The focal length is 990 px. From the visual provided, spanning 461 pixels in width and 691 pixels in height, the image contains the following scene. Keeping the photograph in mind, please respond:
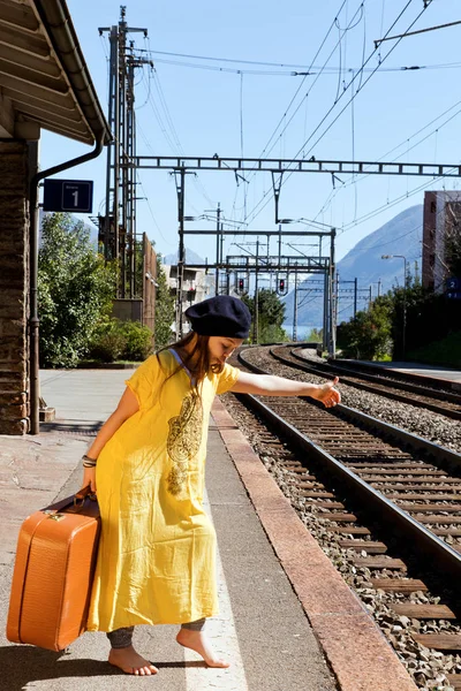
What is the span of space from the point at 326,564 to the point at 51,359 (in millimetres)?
21249

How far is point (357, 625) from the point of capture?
4.50 m

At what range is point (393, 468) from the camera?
10.5 m

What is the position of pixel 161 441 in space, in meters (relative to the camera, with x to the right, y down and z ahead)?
(-0.26, 0.36, 3.69)

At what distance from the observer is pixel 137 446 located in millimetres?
3678

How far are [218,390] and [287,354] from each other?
47729 mm

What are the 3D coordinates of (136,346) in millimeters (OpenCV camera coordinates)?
(-2787, 17, 29422)

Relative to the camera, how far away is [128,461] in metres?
3.66

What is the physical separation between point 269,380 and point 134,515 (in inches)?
35.5

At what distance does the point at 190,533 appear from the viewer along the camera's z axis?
3.72 meters

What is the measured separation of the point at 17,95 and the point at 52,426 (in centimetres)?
443

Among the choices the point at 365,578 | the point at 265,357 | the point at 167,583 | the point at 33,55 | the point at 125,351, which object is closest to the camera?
the point at 167,583

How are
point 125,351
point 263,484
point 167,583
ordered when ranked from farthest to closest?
point 125,351 → point 263,484 → point 167,583

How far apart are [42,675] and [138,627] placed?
2.45ft

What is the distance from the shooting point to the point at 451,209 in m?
61.8

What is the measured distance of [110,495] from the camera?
12.1 feet

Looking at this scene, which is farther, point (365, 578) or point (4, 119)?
point (4, 119)

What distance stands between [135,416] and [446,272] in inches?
2201

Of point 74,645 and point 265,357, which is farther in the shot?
point 265,357

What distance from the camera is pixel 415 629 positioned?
16.1 feet

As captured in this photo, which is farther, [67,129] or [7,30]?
[67,129]

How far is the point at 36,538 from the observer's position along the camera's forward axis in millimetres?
3586

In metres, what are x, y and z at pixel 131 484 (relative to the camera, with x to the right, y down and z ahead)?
(-0.36, 0.51, 3.64)
